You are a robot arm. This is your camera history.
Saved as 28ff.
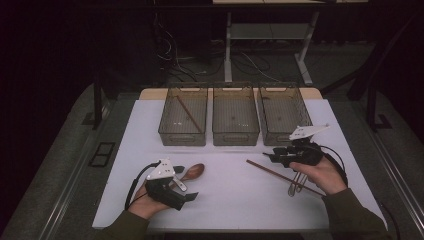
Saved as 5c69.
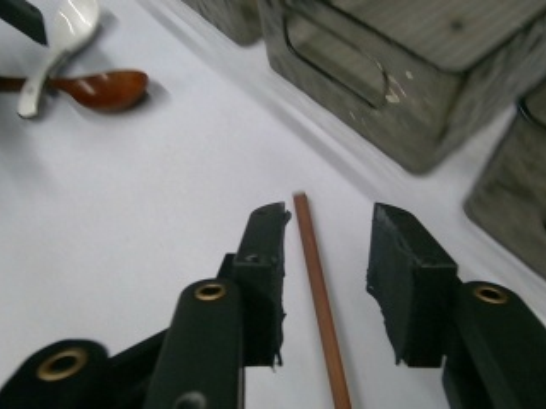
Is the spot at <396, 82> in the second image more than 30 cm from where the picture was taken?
no

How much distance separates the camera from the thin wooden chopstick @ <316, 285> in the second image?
18.6 cm

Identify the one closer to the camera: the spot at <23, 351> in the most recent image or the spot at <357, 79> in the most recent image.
the spot at <23, 351> in the most recent image

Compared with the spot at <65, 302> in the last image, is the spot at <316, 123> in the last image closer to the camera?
no

